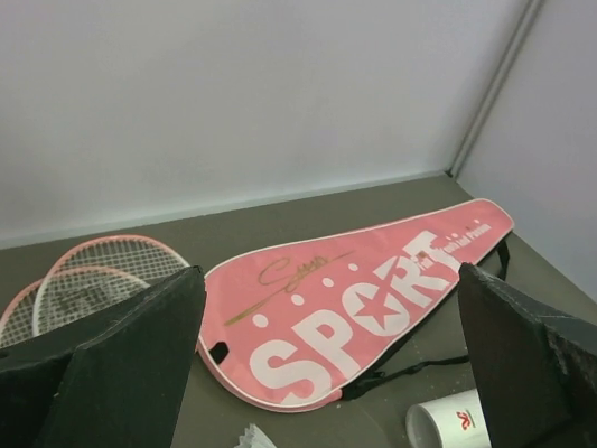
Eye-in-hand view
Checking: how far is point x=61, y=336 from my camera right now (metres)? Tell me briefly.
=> Relative to the camera, point x=61, y=336 sits at a depth of 0.090 metres.
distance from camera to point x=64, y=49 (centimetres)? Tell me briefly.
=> Point x=64, y=49 sits 53.4 centimetres from the camera.
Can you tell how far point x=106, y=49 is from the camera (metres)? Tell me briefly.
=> From where the picture was taken, point x=106, y=49 is about 0.556 metres away.
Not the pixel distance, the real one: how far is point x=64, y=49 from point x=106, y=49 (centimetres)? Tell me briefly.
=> distance from point x=64, y=49 to point x=106, y=49 is roughly 4.7 centimetres
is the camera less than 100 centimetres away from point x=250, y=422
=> yes
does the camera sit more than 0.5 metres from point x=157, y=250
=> yes
